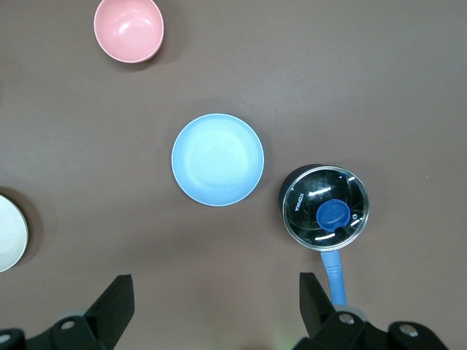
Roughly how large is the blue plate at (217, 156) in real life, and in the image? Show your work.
Physical size ≈ 20.0 cm
Opposite edges: (171, 160), (263, 160)
Apparent size = 263 - 171 = 92 px
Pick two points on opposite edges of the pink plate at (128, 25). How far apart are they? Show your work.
Physical size ≈ 13.3 cm
Opposite edges: (94, 31), (163, 31)
Apparent size = 163 - 94 = 69 px
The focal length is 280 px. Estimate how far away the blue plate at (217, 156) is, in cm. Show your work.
Depth = focal length × physical size / apparent size = 280 × 20.0 / 92 = 60.9 cm
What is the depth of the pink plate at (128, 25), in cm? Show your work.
Depth = focal length × physical size / apparent size = 280 × 13.3 / 69 = 54.0 cm
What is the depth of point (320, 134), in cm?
62.3
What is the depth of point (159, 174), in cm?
63.8
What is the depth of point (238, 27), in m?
0.59
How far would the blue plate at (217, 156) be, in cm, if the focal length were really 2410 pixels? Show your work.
Depth = focal length × physical size / apparent size = 2410 × 20.0 / 92 = 523.9 cm
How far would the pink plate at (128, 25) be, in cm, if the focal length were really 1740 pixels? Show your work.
Depth = focal length × physical size / apparent size = 1740 × 13.3 / 69 = 335.4 cm
